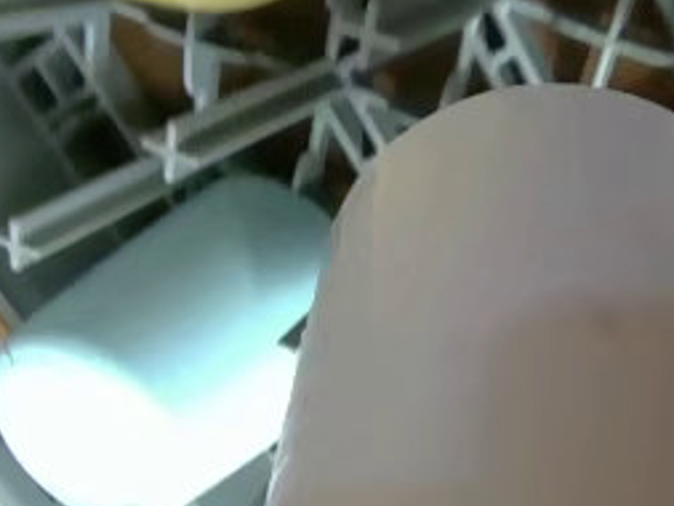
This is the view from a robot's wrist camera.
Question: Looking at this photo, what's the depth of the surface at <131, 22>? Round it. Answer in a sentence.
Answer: The camera is separated from the surface at <131, 22> by 0.29 m.

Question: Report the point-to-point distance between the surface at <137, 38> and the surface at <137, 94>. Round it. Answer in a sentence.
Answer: The 3D distance between the surface at <137, 38> and the surface at <137, 94> comes to 0.02 m.

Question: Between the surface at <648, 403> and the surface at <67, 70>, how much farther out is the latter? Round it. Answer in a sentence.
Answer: The depth of the surface at <67, 70> exceeds that of the surface at <648, 403> by 0.23 m.

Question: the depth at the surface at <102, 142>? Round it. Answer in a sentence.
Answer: The photo places the surface at <102, 142> at a depth of 0.31 m.

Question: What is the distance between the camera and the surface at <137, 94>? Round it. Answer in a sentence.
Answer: From the viewpoint of this photo, the surface at <137, 94> is 0.30 m away.

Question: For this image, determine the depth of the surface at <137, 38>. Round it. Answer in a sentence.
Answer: The range from the camera to the surface at <137, 38> is 0.29 m.

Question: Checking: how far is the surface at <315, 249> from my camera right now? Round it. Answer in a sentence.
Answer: From the viewpoint of this photo, the surface at <315, 249> is 0.25 m away.

